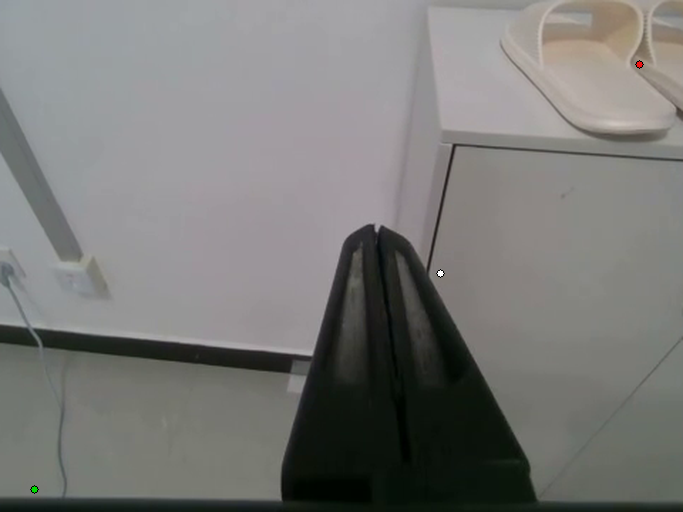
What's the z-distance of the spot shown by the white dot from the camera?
Looks like 28.5 cm.

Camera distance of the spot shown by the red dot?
Approximately 24.9 cm.

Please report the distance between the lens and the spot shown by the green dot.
Somewhere near 65.0 cm.

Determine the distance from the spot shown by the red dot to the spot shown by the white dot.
approx 15.6 cm

